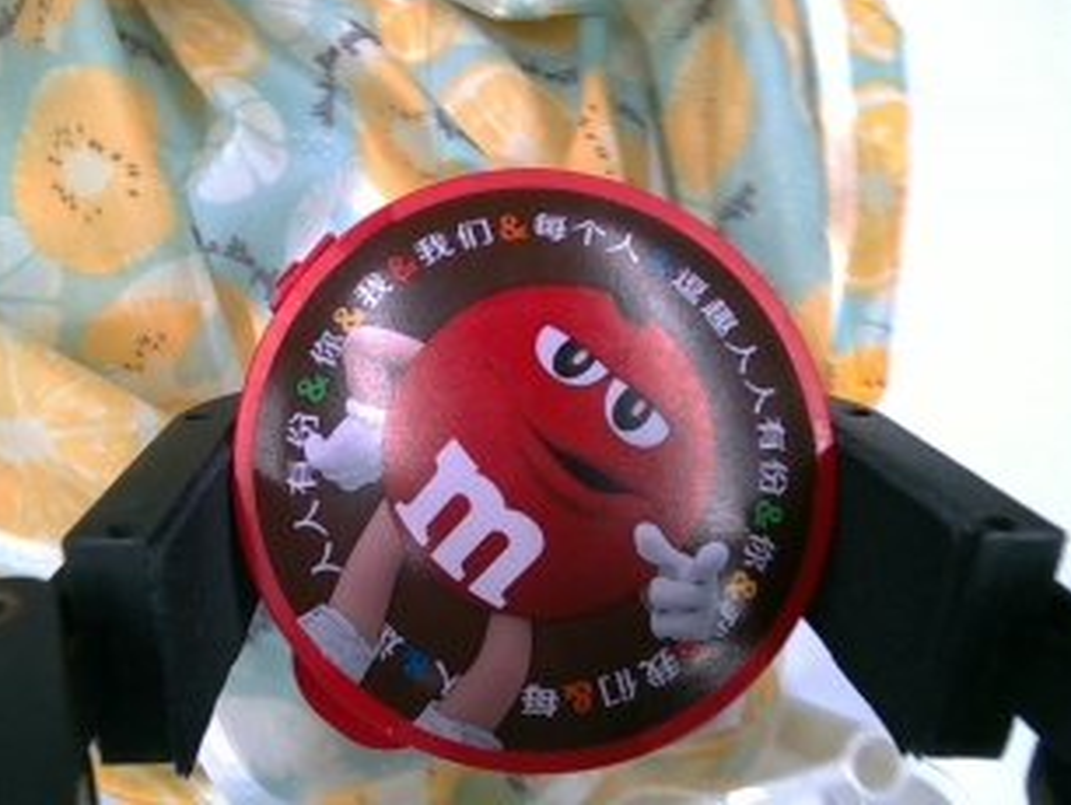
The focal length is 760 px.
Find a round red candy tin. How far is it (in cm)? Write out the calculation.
Location: (533, 474)
Endpoints: (236, 472), (831, 472)
Size in pixels = 831 - 236 = 595 px
Physical size ~ 6.4 cm
Depth = focal length * physical size / size in pixels = 760 * 6.4 / 595 = 8.2 cm
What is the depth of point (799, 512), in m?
0.082
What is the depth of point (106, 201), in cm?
17.4
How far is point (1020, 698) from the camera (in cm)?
6.9
